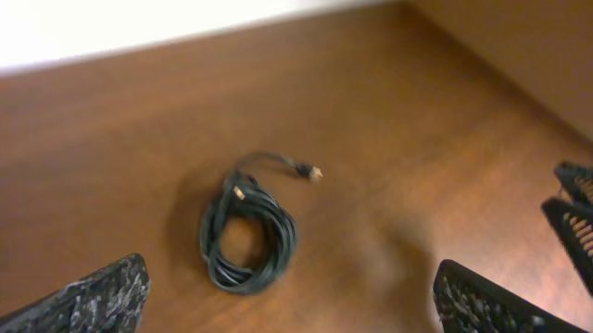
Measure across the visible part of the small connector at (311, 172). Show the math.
True size ≈ 3.8 cm
Edges: (297, 166), (321, 177)
Size in the image = sqrt((321 - 297)^2 + (177 - 166)^2) = 26 px
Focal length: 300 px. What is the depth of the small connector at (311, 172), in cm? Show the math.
Distance = focal length * true size / size in the image = 300 * 3.8 / 26 = 43.8 cm
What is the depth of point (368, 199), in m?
0.431
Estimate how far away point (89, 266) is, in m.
0.297
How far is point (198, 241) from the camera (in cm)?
33.8
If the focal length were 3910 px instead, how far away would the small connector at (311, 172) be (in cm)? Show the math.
Distance = focal length * true size / size in the image = 3910 * 3.8 / 26 = 571.5 cm
